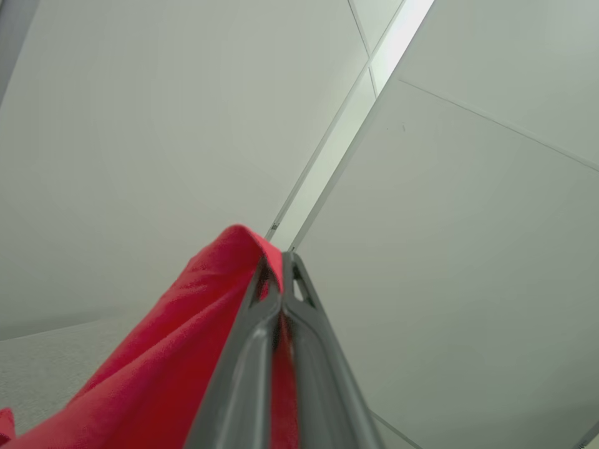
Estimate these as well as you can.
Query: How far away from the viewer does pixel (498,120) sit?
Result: 0.802 m.
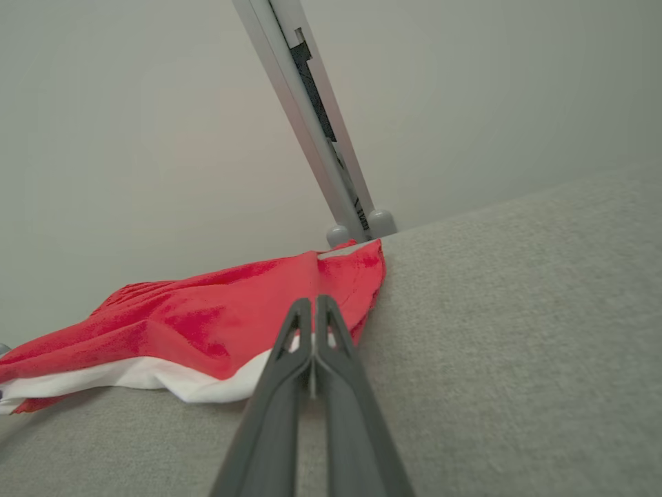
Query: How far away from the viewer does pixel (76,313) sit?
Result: 0.587 m.
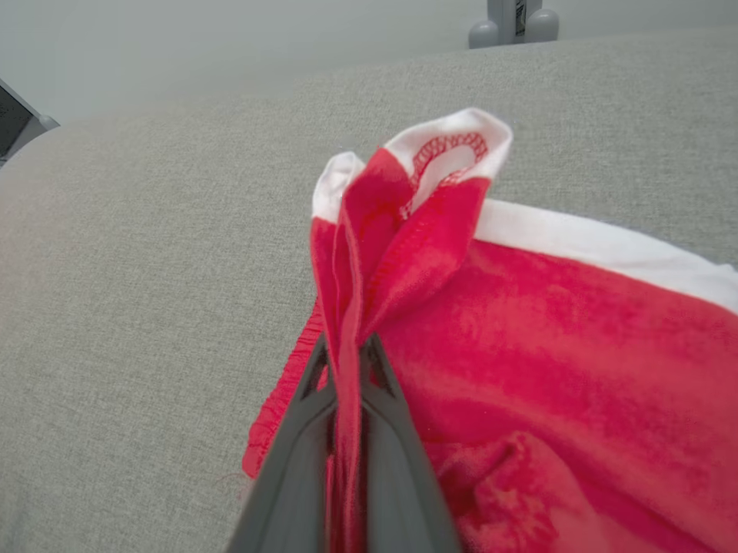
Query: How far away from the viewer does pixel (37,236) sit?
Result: 0.287 m.
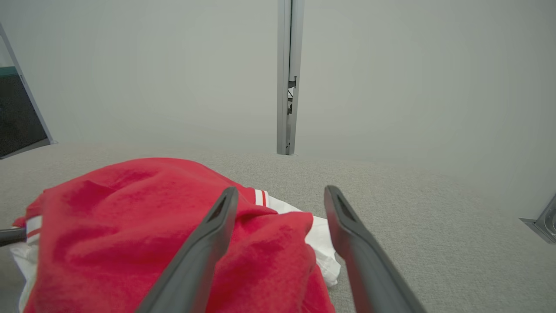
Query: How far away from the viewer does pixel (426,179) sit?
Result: 0.378 m.
